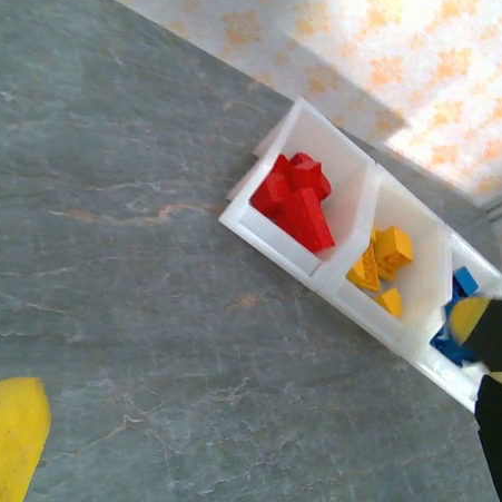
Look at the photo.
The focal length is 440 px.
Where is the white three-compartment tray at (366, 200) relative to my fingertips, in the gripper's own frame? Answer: Shift 113 millimetres to the right, 98 millimetres down and 369 millimetres forward.
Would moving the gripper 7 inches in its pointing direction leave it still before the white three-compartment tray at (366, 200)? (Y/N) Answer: Y.
